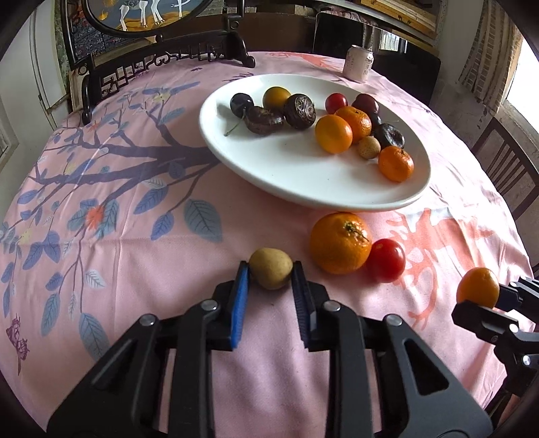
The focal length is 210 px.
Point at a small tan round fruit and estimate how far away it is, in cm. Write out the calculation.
Position in the image: (270, 268)
Endpoints: (250, 269), (292, 269)
Size in the image = 292 - 250 = 42 px
Real size ≈ 2.4 cm
Distance = focal length · real size / size in the image = 210 · 2.4 / 42 = 12.0 cm
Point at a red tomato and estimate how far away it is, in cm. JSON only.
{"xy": [386, 260], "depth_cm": 11.5}
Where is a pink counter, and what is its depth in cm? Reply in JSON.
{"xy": [134, 255], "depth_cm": 12.6}
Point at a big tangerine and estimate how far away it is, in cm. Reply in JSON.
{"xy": [340, 243], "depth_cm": 11.3}
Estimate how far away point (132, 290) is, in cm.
11.2
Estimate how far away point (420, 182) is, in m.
0.154
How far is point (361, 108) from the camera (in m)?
0.222
